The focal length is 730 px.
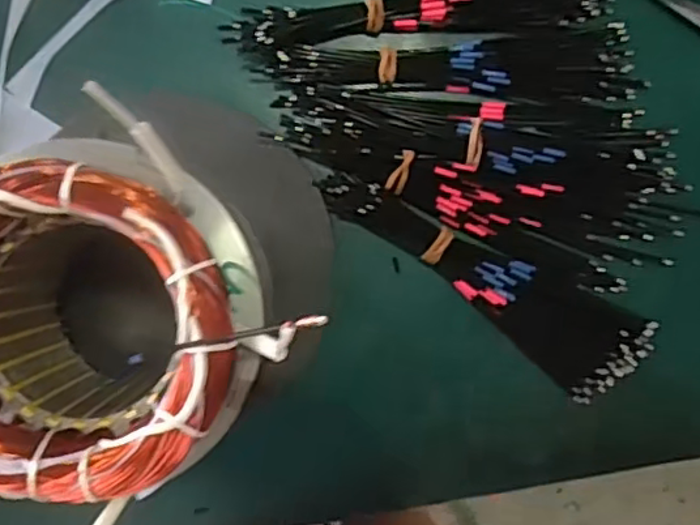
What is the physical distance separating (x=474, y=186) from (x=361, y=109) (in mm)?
81

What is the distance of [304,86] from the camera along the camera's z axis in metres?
0.43

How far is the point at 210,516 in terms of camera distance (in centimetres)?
45.4

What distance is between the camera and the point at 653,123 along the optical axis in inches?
17.39

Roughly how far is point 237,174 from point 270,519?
220 millimetres

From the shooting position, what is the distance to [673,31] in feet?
1.44

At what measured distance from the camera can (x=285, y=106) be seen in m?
0.43

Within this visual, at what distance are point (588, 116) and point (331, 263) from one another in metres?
0.17

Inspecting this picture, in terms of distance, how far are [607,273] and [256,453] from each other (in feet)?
0.79

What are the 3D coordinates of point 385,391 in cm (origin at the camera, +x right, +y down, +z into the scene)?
(2.2, 8.0, 45.3)

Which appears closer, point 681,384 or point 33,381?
point 33,381

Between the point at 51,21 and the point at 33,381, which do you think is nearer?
the point at 33,381

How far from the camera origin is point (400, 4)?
0.43 metres

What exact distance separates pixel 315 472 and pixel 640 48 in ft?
1.04

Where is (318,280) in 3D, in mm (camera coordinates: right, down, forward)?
(-20, 11, 441)

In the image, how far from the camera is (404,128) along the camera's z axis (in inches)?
17.02

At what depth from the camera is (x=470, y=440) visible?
17.54 inches

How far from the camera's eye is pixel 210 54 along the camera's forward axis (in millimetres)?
432

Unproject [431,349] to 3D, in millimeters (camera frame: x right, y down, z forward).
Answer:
(49, 53, 445)

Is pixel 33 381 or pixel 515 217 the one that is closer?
pixel 33 381
